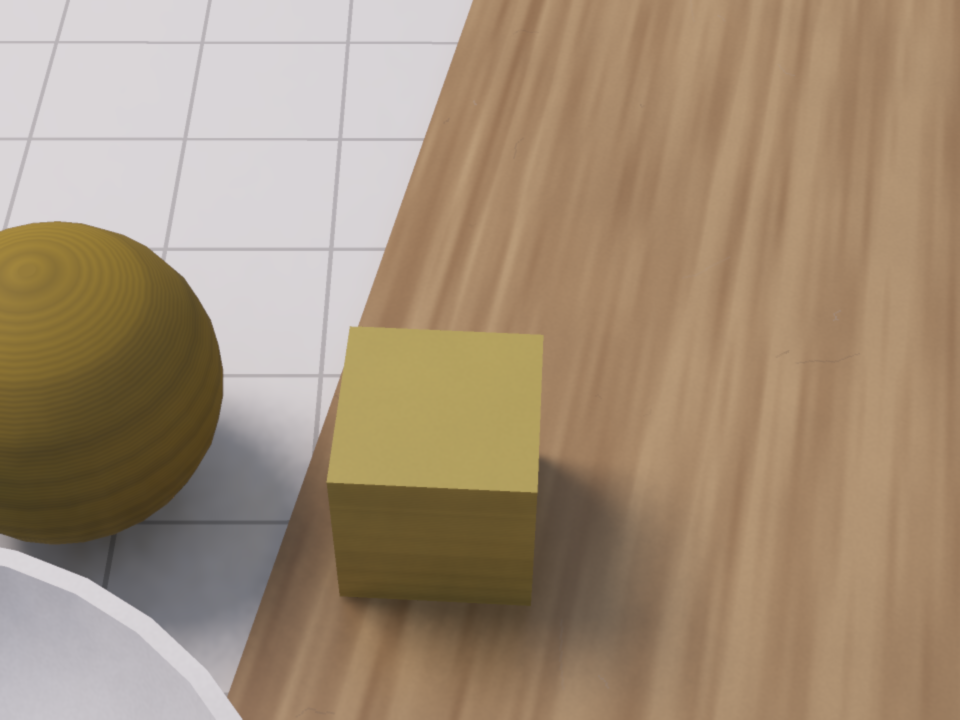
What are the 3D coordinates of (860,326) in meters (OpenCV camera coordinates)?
(0.078, -0.007, 0.321)

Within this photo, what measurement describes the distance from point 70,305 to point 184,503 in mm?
56

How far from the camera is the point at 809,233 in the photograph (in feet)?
1.11

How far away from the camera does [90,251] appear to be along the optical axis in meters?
0.26

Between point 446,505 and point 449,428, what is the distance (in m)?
0.01

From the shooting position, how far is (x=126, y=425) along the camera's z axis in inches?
10.01

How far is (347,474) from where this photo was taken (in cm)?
25.3

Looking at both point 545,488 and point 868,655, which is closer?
point 868,655

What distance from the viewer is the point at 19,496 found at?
0.26m

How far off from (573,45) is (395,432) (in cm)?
15.6

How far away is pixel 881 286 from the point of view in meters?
0.33

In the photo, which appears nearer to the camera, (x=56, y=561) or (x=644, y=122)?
(x=56, y=561)

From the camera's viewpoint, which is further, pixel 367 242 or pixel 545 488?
pixel 367 242

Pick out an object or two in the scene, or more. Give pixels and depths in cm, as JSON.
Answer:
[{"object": "cube", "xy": [436, 465], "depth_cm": 25.5}]

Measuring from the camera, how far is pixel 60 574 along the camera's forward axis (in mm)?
235

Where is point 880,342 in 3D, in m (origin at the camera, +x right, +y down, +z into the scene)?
(0.082, -0.004, 0.319)

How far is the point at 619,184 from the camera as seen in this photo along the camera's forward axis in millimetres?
349

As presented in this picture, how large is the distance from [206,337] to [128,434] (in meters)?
0.03
